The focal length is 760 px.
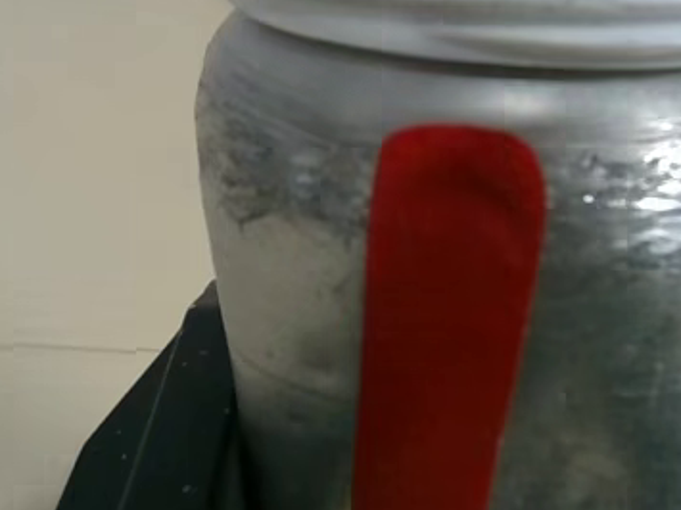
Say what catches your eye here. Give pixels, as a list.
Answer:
- jar (507,257)

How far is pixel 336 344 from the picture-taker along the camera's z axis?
56 mm

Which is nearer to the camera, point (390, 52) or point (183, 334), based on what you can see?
point (390, 52)

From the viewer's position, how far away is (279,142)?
0.056 m

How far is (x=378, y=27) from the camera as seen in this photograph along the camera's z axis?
0.052m

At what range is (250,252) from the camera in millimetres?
58

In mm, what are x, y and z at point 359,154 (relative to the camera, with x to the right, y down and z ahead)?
(1, -7, 53)

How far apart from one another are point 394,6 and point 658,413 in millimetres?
35

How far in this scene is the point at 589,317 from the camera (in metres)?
0.052

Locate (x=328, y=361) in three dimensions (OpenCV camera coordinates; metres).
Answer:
(-0.001, 0.008, 0.057)

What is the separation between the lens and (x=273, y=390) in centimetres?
6.1

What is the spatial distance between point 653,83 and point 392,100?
0.061 ft

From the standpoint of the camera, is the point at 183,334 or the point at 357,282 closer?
the point at 357,282

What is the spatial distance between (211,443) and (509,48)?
0.128 feet

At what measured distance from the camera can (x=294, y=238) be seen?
0.056m

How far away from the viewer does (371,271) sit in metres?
0.054

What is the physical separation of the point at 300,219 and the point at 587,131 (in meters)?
0.021
